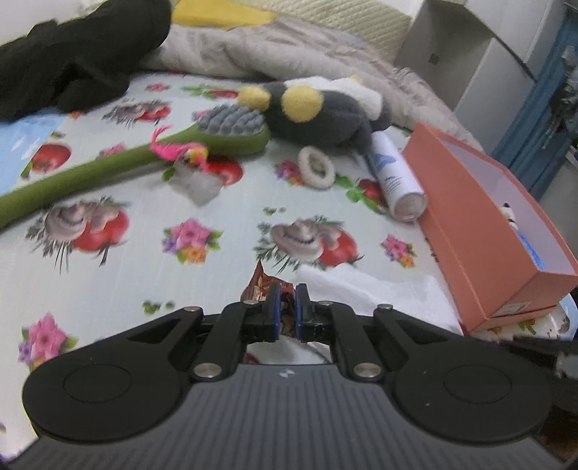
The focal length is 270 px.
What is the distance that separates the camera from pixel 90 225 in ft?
0.728

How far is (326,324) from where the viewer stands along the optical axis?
0.098m

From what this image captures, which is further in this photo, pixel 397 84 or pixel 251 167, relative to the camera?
pixel 397 84

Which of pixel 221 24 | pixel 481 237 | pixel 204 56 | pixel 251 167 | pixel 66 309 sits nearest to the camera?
pixel 66 309

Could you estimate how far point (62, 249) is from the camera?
19.2cm

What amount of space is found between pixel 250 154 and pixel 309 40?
0.821 m

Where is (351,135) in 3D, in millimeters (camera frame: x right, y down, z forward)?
(100, -149, 408)

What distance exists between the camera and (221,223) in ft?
0.928

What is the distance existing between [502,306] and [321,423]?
1.003ft

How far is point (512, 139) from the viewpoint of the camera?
5.654 ft

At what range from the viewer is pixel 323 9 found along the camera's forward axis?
55.80 inches

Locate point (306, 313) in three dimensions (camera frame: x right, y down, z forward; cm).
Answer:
(0.7, 3.4, 10.5)

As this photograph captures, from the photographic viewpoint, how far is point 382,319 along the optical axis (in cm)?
8.8

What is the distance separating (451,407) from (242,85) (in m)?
0.686

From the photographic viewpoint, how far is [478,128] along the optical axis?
5.734ft

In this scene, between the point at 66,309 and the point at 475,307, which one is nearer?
the point at 66,309

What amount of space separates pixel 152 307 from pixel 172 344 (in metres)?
0.150

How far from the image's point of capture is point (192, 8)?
1182mm

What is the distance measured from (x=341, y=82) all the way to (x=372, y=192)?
23.7cm

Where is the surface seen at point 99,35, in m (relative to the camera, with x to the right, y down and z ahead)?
(-0.356, -0.361, 0.311)

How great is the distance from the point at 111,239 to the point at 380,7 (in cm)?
218.4

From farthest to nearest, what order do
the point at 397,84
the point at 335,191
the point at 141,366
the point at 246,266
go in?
1. the point at 397,84
2. the point at 335,191
3. the point at 246,266
4. the point at 141,366

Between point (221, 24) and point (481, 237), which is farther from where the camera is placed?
point (221, 24)
